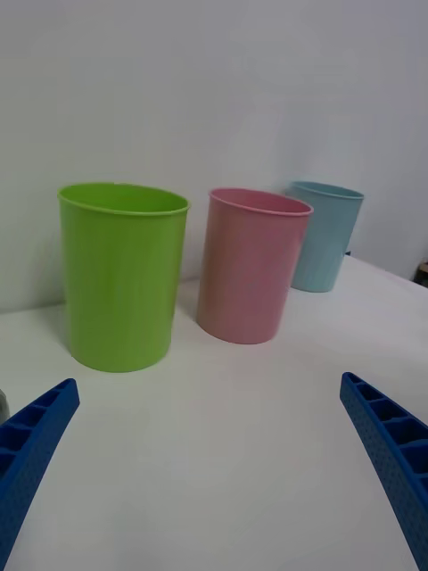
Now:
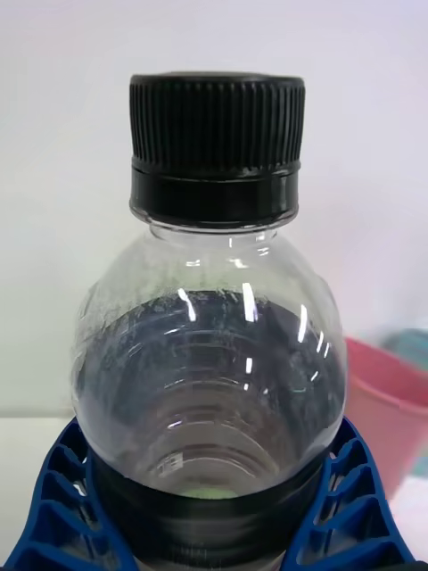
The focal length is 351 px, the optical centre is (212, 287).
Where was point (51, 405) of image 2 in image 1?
[12, 299]
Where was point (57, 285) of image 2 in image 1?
out of view
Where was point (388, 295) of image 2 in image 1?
[275, 152]
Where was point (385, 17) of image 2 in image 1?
out of view
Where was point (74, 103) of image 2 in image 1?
out of view
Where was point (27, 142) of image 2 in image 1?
out of view
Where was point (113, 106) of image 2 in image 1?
out of view
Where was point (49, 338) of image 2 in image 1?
out of view
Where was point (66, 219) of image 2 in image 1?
out of view
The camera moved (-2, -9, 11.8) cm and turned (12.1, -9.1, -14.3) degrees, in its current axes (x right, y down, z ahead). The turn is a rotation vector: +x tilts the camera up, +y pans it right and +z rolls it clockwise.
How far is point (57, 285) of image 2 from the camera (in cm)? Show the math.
Match in image 1: out of view, so can't triangulate
Depth by eye ≈ 42.0 cm
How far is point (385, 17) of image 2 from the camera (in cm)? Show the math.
Match in image 1: out of view, so can't triangulate
Depth by eye ≈ 44.1 cm
